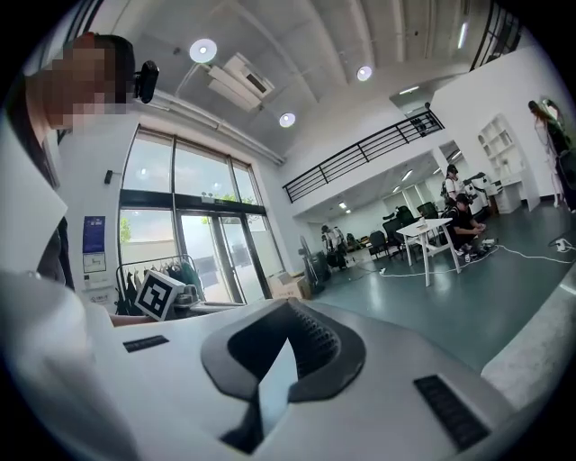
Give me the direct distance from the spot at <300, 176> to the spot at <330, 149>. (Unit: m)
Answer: 1.46
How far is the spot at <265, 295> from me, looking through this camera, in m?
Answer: 2.95
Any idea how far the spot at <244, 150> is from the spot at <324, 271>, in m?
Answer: 4.39
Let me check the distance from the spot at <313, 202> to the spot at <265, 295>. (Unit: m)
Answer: 3.23
